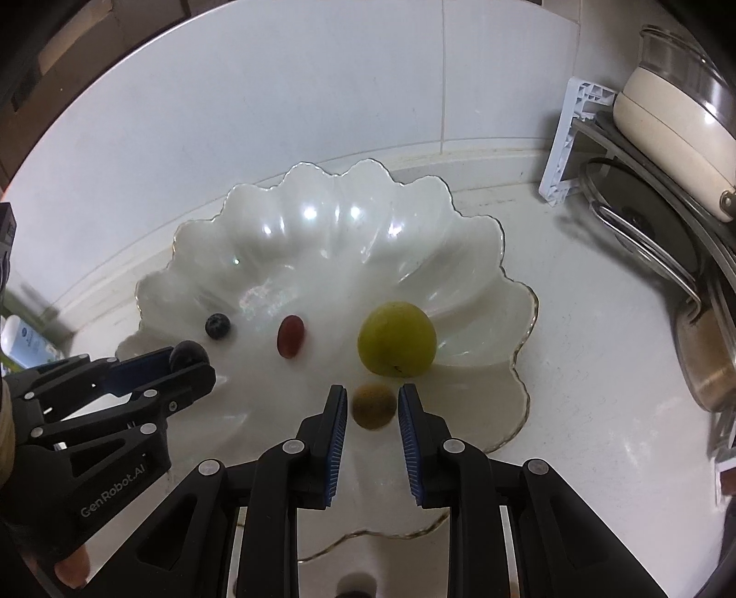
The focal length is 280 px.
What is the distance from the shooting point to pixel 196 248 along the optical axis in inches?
8.36

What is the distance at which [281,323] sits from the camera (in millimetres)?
204

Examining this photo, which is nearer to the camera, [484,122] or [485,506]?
[485,506]

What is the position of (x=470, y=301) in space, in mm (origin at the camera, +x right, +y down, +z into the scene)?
(64, -9, 177)

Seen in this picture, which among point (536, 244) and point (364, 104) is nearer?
point (364, 104)

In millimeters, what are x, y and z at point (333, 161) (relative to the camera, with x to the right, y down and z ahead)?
(-38, -150, 245)

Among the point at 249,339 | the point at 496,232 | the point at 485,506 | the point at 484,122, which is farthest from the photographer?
the point at 484,122

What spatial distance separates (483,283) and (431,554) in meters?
0.181

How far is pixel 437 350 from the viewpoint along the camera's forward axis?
0.596ft

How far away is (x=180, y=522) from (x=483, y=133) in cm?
37.0

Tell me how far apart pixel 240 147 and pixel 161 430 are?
233 mm

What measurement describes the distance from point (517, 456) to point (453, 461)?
0.433ft

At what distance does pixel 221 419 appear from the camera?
174mm

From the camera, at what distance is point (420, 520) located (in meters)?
0.093

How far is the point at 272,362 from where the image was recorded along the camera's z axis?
203 mm

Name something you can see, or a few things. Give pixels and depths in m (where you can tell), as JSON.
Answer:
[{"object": "cream pot", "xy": [667, 134]}, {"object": "tiled wall", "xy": [276, 92], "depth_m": 0.170}, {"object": "metal rack", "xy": [665, 193]}]

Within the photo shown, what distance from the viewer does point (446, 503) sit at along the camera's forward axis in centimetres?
6.2

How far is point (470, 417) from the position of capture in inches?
5.27
